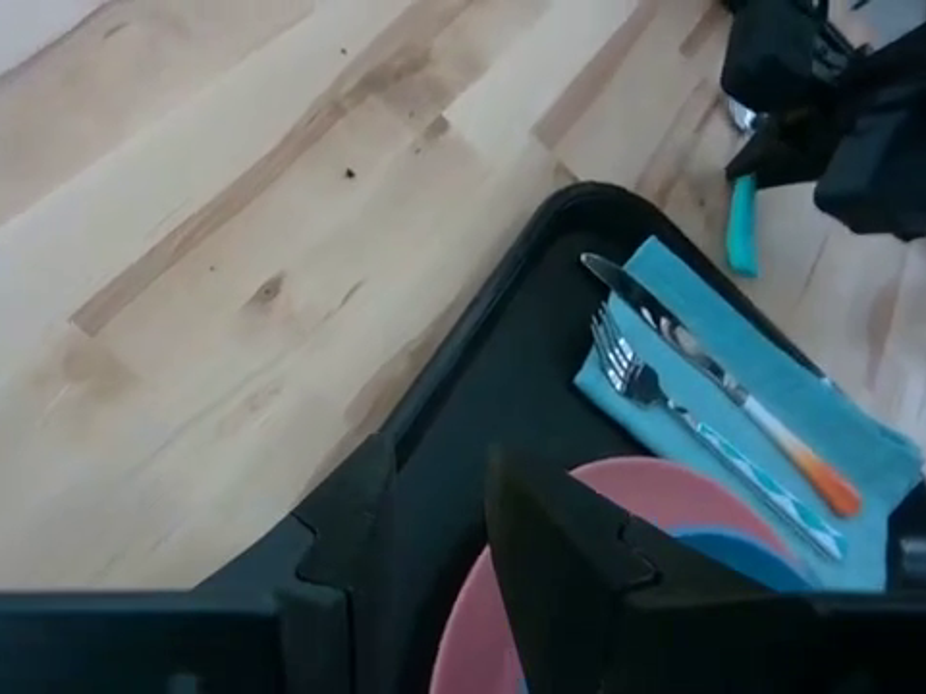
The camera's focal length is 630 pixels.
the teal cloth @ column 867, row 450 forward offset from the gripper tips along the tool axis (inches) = 10.1
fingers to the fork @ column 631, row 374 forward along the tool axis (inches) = 8.9
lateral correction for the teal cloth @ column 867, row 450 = right
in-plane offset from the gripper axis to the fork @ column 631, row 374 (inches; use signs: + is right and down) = [4.9, 2.9]
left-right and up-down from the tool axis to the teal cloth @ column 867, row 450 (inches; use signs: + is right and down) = [11.7, 5.4]
